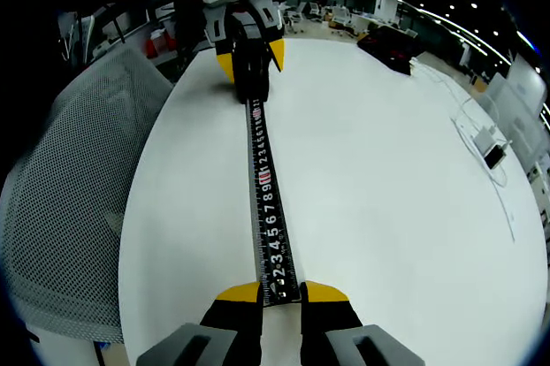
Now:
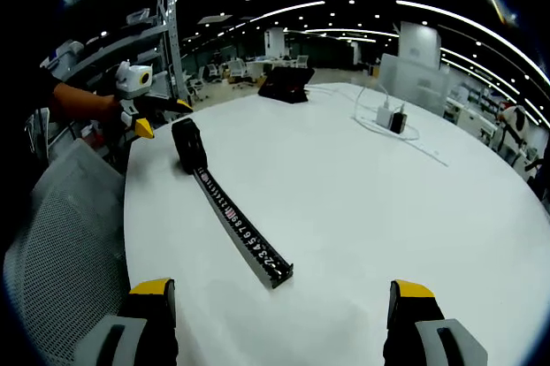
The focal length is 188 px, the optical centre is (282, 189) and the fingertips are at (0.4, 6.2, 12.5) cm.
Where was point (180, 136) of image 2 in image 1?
[241, 56]
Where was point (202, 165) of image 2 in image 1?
[259, 97]
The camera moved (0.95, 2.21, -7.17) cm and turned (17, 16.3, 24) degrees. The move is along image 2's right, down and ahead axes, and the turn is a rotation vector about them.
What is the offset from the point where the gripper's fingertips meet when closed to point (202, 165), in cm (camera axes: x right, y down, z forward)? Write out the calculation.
Match in image 1: (259, 97)
Lens distortion: too large to triangulate
Depth by eye ~ 29.6 cm
Right of the camera ~ -13.6 cm
Down from the camera ~ -4.0 cm
From the fingertips = (right, down, depth) - fingertips = (-13.6, -4.0, 29.6) - (0.4, 6.2, 12.5) = (-14.0, -10.2, 17.1) cm
If I closed now, would that point be between the fingertips? no
